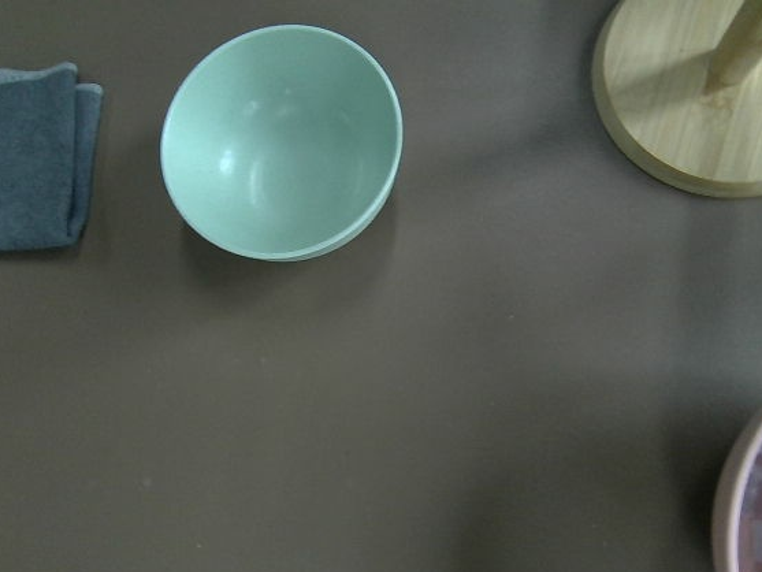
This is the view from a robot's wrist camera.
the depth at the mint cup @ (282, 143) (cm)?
I'd say 38.8 cm.
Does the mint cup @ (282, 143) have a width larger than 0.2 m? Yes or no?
No.
